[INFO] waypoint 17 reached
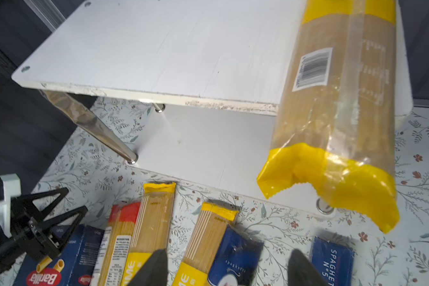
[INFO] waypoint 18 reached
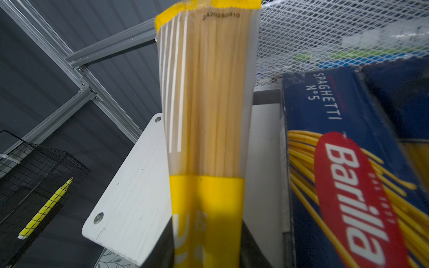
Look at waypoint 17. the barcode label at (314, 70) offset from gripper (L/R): right 66 millimetres
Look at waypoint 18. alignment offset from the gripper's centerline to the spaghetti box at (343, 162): right 89 millimetres, up 28 millimetres
